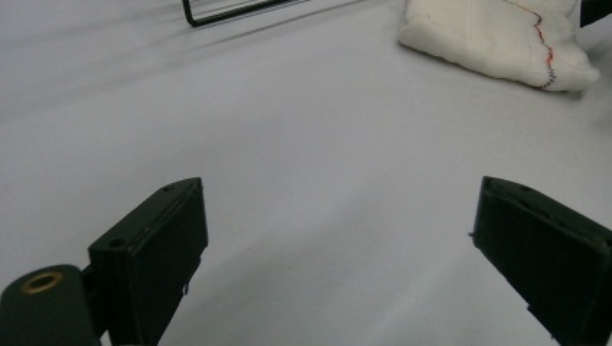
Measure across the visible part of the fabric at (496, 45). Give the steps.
True size ≈ 13.6 cm
Endpoints: (406, 45), (576, 45)
Size in the image = 576 - 406 = 170 px
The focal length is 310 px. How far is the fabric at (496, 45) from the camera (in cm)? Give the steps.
Depth = focal length · true size / size in the image = 310 · 13.6 / 170 = 24.8 cm
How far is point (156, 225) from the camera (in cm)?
6.6
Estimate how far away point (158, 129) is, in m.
0.17
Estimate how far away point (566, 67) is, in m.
0.22
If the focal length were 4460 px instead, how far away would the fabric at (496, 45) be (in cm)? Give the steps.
Depth = focal length · true size / size in the image = 4460 · 13.6 / 170 = 356.8 cm
